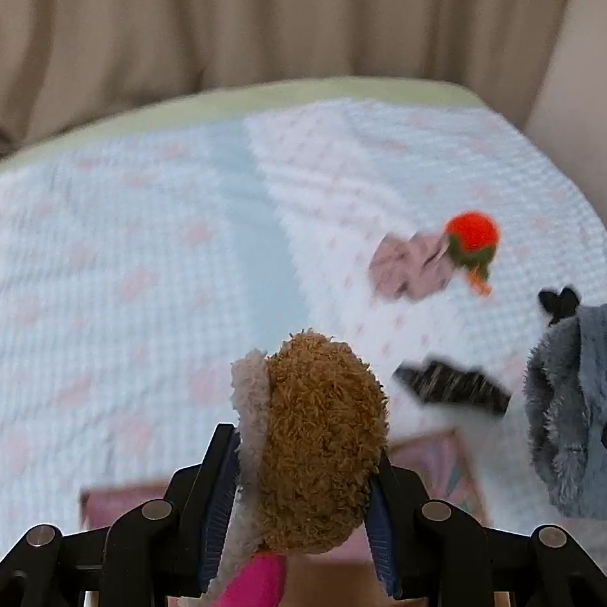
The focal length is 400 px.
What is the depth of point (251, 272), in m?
0.509
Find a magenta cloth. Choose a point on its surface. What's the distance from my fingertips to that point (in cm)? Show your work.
Where the fingertips would meet: pixel (294, 446), depth: about 13.1 cm
Magenta cloth: pixel (413, 269), depth: about 47.0 cm
Forward = object depth - fingertip depth = 47.0 - 13.1 = 33.9 cm
Right of the fingertips: about 14.5 cm
Down from the fingertips: about -12.5 cm
Straight-line distance = sqrt(forward^2 + right^2 + down^2) = sqrt(33.9^2 + 14.5^2 + (-12.5)^2) = 38.9 cm
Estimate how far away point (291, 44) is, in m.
0.636
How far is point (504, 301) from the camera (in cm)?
49.0
